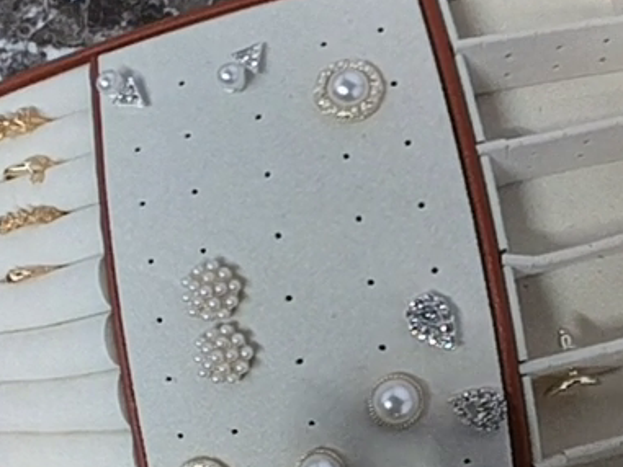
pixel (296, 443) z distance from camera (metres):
0.121
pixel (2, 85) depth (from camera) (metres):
0.150
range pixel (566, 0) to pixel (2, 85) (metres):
0.166
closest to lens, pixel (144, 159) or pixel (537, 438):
pixel (537, 438)
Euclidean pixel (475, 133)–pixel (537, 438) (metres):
0.070
